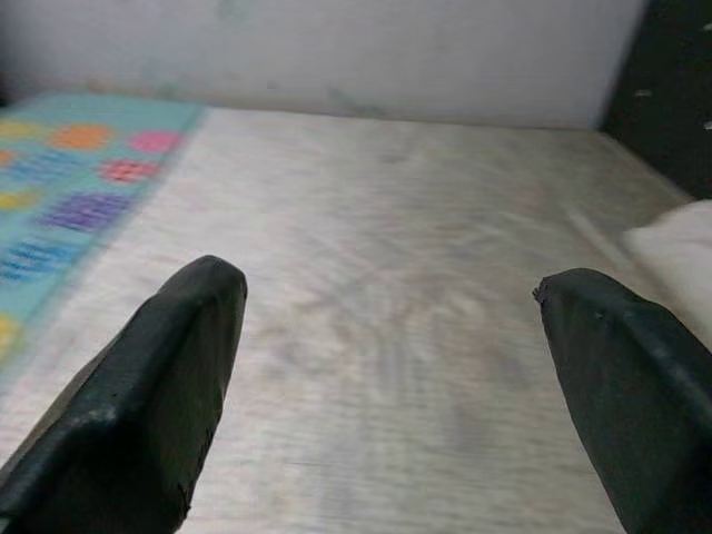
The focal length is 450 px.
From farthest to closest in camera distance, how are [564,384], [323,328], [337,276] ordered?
[337,276]
[323,328]
[564,384]

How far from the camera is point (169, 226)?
2.681 feet

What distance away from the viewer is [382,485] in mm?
462

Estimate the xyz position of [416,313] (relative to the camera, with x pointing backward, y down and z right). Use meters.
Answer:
(-0.676, 0.073, 0.088)

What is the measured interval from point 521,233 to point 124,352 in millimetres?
898

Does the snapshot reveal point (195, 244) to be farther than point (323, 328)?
Yes

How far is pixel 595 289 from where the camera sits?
0.286ft

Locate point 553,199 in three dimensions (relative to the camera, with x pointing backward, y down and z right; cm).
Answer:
(-101.1, -14.4, 43.6)

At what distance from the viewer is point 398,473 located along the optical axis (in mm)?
475

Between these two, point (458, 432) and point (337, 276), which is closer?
point (458, 432)

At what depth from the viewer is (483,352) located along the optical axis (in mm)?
624

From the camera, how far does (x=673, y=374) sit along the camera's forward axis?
6.4 centimetres

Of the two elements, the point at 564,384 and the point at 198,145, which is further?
the point at 198,145

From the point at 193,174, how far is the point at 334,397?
0.652 m

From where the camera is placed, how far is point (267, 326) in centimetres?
63.3

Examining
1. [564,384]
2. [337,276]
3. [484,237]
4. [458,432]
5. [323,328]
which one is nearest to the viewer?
[564,384]

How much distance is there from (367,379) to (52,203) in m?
0.693

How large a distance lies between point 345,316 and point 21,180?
2.408ft

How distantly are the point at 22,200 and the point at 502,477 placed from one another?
923 mm

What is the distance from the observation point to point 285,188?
0.956 metres

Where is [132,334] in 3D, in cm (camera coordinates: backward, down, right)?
(-6.8, 1.0, -3.4)

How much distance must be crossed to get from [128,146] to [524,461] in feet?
3.415

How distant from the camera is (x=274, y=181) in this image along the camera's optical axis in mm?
980
